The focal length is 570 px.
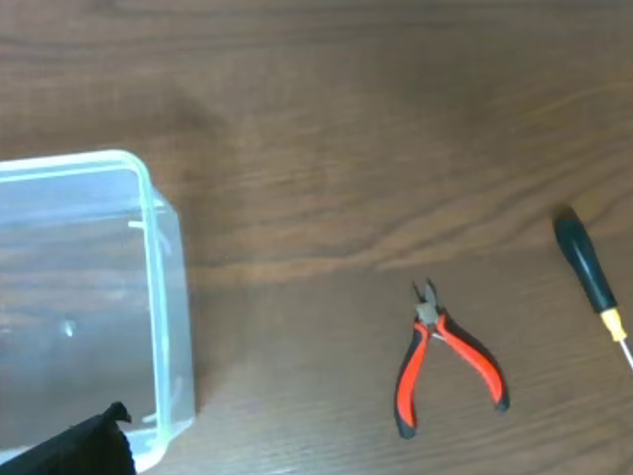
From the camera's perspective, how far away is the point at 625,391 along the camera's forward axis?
397mm

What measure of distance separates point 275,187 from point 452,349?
183 mm

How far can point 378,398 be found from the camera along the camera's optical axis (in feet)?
1.356

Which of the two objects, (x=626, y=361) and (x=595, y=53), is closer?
(x=626, y=361)

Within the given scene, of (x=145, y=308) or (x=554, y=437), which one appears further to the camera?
(x=145, y=308)

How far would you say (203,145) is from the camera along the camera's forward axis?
46.3 centimetres

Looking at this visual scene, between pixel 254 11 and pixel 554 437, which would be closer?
pixel 554 437

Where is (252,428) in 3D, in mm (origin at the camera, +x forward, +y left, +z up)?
(417, 45, -138)

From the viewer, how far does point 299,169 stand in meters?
0.453

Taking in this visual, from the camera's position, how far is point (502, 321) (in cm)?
41.6

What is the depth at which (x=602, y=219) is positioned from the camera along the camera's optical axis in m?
0.424

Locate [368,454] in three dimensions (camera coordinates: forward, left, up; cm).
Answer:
(40.6, -3.8, -15.7)

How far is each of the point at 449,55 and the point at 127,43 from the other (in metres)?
0.260

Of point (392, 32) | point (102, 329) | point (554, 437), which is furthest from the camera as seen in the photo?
point (392, 32)

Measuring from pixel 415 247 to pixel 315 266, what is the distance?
3.06 inches

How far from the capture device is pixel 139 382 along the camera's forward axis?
43.1 cm

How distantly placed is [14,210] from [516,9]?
41.5 centimetres

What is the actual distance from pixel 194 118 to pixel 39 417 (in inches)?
9.69

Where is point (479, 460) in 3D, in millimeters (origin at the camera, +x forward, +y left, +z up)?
(398, -118, -162)

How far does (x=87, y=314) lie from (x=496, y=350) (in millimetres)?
304

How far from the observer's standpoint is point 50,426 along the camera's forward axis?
43.0 centimetres

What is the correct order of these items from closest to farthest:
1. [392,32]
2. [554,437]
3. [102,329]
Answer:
1. [554,437]
2. [102,329]
3. [392,32]

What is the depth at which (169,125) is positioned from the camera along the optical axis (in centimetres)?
46.9
